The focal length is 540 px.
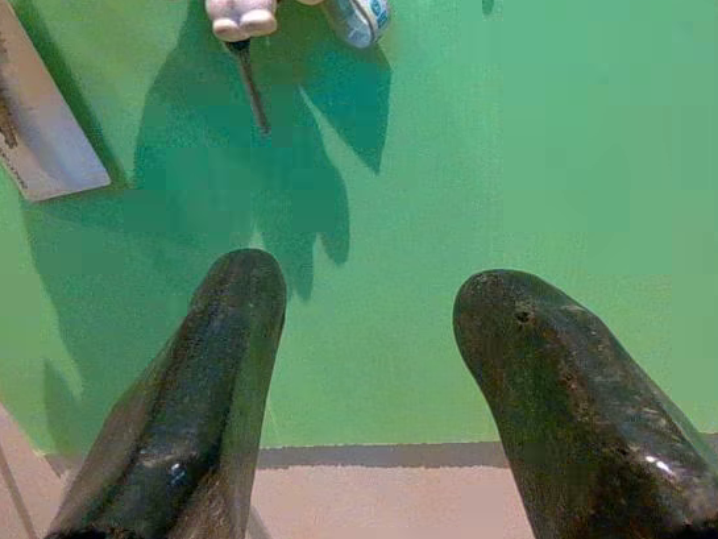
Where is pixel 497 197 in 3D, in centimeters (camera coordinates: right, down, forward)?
(5.7, -3.0, 22.5)

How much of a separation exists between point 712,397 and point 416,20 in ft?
0.83

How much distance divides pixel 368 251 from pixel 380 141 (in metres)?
0.05

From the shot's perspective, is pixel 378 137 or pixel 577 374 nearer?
pixel 577 374

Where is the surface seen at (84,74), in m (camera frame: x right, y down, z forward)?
(-0.104, -0.074, 0.193)

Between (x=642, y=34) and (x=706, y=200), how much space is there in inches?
3.14

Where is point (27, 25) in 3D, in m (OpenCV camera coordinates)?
(-0.121, -0.089, 0.182)

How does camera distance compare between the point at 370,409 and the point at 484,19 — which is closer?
the point at 484,19

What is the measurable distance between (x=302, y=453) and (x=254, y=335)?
0.952 ft

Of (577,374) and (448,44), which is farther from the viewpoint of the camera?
(448,44)

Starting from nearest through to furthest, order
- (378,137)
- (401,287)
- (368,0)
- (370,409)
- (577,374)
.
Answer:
1. (577,374)
2. (368,0)
3. (378,137)
4. (401,287)
5. (370,409)

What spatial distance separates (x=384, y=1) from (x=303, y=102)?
4.7cm

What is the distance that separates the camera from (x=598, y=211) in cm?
22.9

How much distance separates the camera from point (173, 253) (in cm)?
24.1

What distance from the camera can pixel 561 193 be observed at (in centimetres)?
22.4

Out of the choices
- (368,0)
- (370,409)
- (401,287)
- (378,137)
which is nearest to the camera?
(368,0)

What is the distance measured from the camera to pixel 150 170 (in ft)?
0.71

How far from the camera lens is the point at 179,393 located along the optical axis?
0.205 ft

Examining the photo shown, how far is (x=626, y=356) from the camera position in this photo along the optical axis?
7.2cm

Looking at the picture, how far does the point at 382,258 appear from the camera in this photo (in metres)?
0.24

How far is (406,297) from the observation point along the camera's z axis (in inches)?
10.00

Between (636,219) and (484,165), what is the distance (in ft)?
0.24

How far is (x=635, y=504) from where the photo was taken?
0.06 meters
